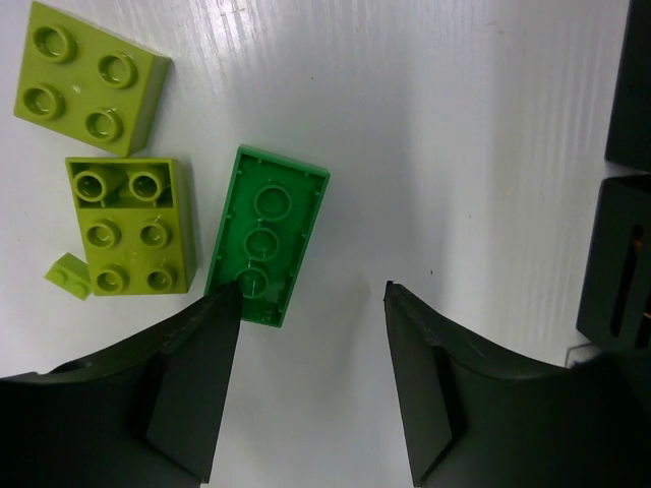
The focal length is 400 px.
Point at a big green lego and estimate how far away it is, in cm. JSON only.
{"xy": [89, 85], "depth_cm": 11.1}
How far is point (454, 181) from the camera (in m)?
0.154
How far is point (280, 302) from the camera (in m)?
0.153
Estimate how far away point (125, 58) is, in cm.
10.7
